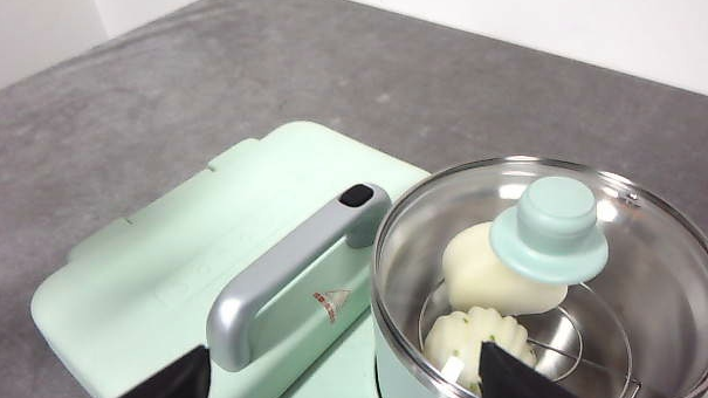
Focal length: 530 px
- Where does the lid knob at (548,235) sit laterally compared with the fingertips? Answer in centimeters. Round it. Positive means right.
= 8
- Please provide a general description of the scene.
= A mint-green appliance with a silver handle rests on a grey surface, next to a round metal pot. Inside the pot, two pale bun-like items sit on a wire rack, with a pale green knob-shaped piece resting against one of them. Dark gripper fingers are partly visible at the lower edge of the view.
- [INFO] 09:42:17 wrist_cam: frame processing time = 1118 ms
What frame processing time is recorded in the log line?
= The recorded frame processing time is 1118 ms.
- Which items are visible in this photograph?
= The photograph shows a metal pot with a wire rack, two pale bun-like items, a pale green knob-shaped piece, and a pale green appliance with a silver handle on a grey surface.
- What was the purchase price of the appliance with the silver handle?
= The photograph cannot show its price.
